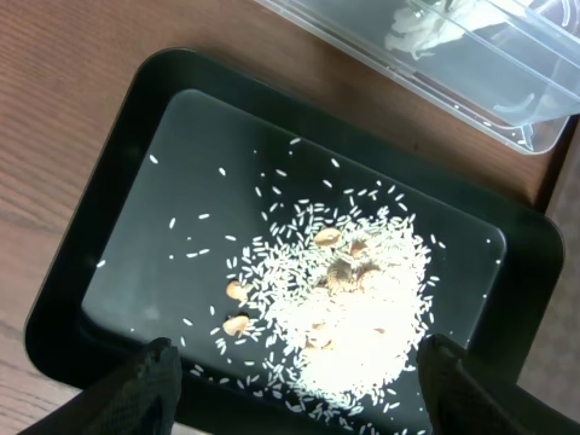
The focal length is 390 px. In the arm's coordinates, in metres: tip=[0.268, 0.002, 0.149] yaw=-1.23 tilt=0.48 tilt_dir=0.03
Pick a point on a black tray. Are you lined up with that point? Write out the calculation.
Black tray: at (228, 126)
Going straight down, the gripper lands at: (255, 271)
Offset right in the picture ~ -0.017 m
Offset up in the picture ~ 0.090 m
Picture right, in the arm's axes = (cos(yaw), sin(yaw)) = (cos(-1.23), sin(-1.23)) = (0.334, -0.942)
Picture up, in the arm's axes = (-sin(yaw), cos(yaw)) = (0.942, 0.334)
Move = offset right * picture right + offset up * picture up = -0.017 * (0.334, -0.942) + 0.090 * (0.942, 0.334) = (0.079, 0.046) m
New position = tip + move = (0.268, 0.002) + (0.079, 0.046) = (0.347, 0.048) m
Length of the move = sqrt(0.079**2 + 0.046**2) = 0.091 m
Lined up (within 0.02 m)? 0.091 >= 0.02, so no
